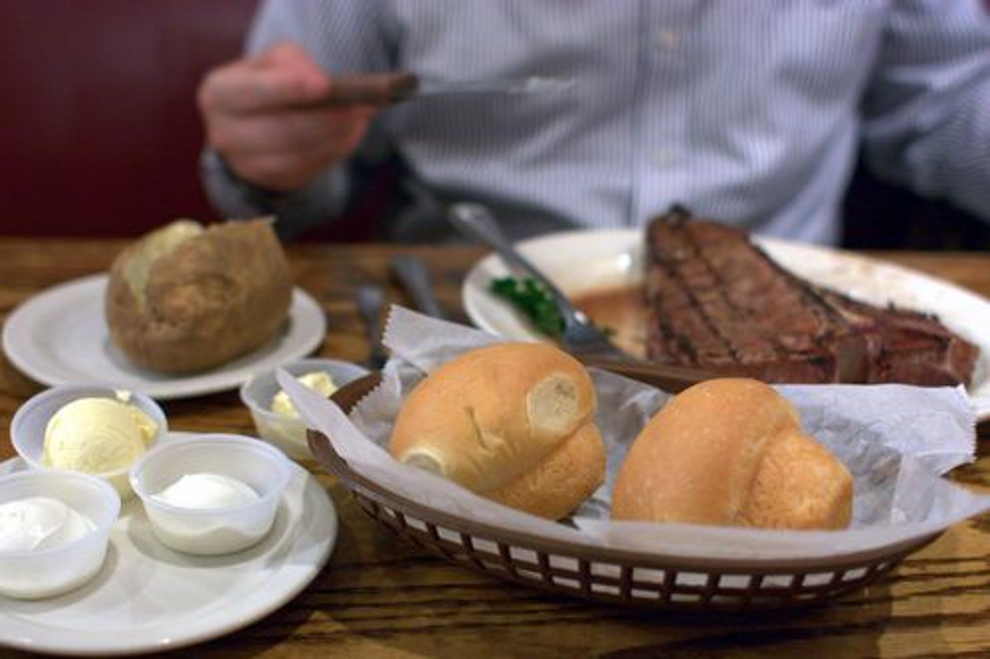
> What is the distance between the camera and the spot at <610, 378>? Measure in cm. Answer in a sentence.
The distance between the lens and the spot at <610, 378> is 65.9 cm.
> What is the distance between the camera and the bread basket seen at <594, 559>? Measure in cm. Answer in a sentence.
The distance between the lens and the bread basket seen at <594, 559> is 55.4 cm.
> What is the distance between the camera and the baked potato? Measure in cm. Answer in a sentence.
The distance between the lens and the baked potato is 75.5 cm.
